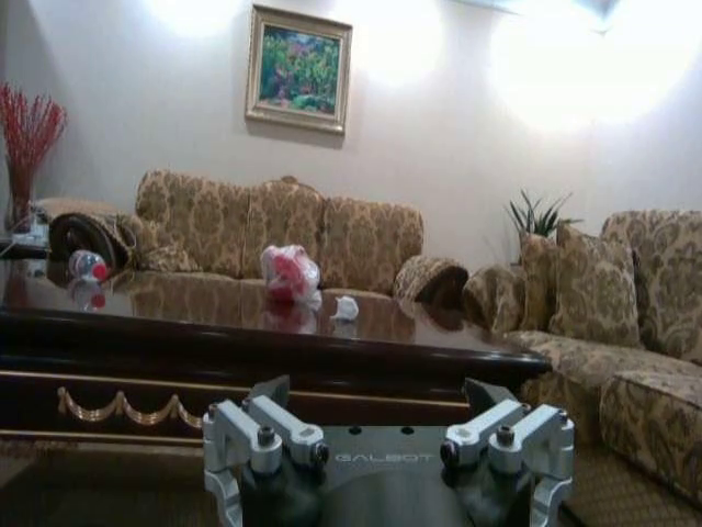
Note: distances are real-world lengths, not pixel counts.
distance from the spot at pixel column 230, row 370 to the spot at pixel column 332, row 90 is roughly 8.0ft
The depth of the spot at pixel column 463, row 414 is 2.8ft.
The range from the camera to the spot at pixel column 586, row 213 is 10.3ft.
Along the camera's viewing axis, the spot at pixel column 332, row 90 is 9.5ft out.
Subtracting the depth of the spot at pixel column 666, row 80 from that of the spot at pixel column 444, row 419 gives -5.5ft.
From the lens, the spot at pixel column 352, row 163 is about 9.7ft away.
